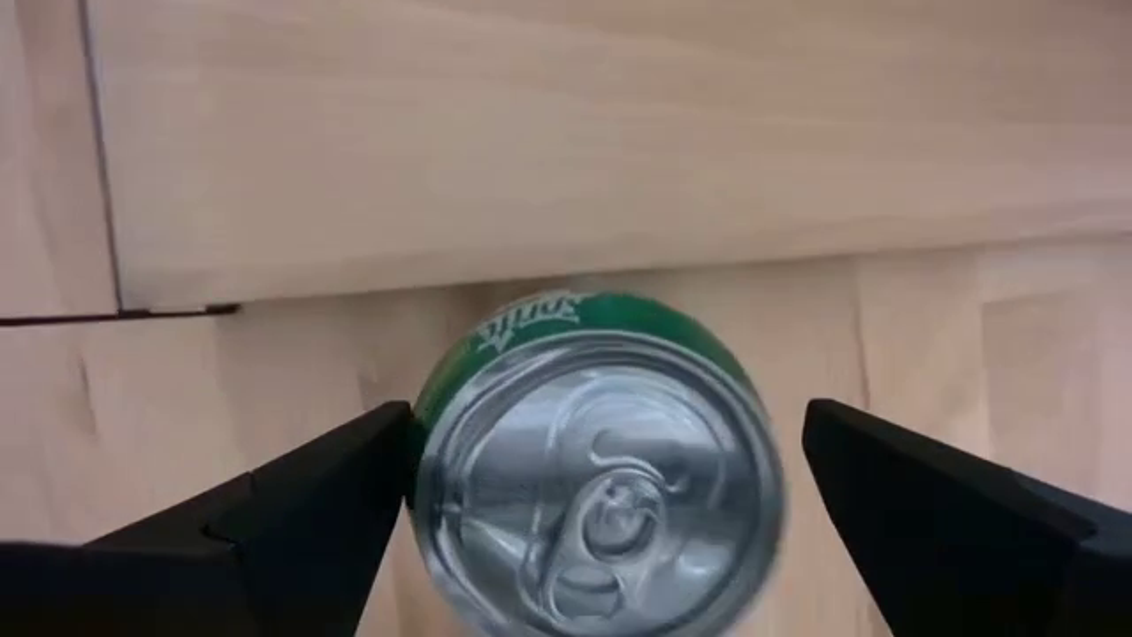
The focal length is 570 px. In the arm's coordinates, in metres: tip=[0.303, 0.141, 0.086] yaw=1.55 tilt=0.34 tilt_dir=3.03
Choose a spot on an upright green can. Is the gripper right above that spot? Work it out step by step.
Upright green can: at (593, 468)
Spot straight below the gripper: (617, 419)
Offset right in the picture ~ -0.006 m
Offset up in the picture ~ -0.005 m
Picture right, in the arm's axes = (cos(yaw), sin(yaw)) = (cos(1.55), sin(1.55)) = (0.021, 1.000)
Picture up, in the arm's axes = (-sin(yaw), cos(yaw)) = (-1.000, 0.021)
Move = offset right * picture right + offset up * picture up = -0.006 * (0.021, 1.000) + (-0.005) * (-1.000, 0.021) = (0.005, -0.006) m
New position = tip + move = (0.303, 0.141) + (0.005, -0.006) = (0.308, 0.135) m
Distance to move = sqrt(0.005**2 + (-0.006)**2) = 0.008 m
Lined up (within 0.02 m)? 0.008 < 0.02, so yes
